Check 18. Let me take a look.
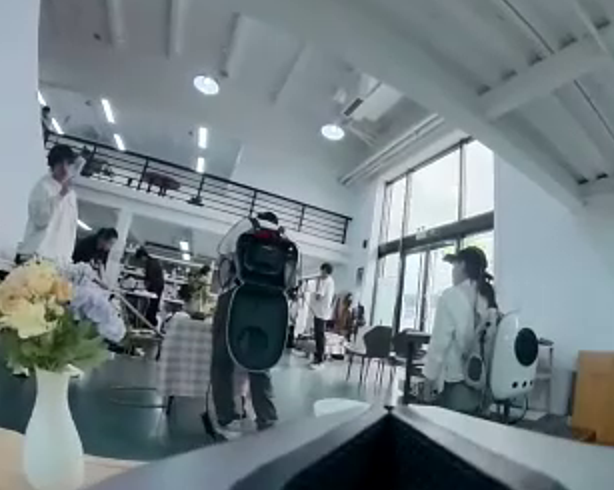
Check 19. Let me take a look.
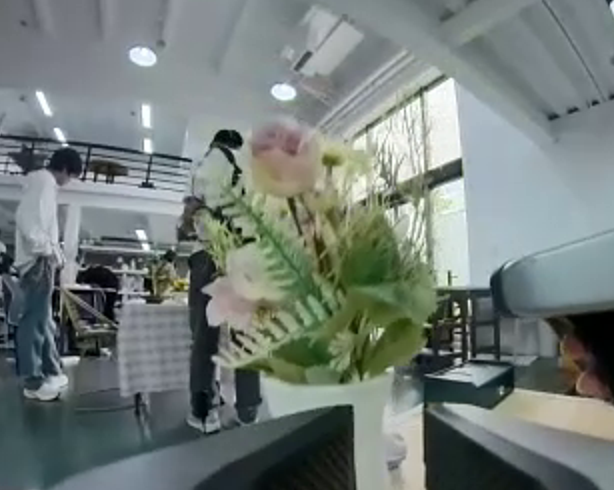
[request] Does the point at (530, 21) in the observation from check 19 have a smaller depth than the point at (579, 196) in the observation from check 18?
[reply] Yes.
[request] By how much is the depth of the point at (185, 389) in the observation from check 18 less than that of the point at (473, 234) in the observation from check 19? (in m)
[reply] 1.58 m.
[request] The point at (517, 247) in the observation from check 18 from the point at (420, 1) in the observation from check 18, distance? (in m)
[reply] About 3.10 m.
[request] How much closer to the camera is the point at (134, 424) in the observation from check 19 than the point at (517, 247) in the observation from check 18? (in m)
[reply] 1.69 m.
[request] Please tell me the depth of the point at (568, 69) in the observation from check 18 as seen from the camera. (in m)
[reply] About 1.24 m.
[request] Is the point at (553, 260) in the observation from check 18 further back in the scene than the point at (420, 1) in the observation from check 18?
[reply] Yes.
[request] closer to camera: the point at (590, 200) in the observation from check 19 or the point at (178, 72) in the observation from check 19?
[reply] The point at (590, 200) in the observation from check 19.
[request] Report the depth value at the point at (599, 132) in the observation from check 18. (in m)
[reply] About 1.73 m.
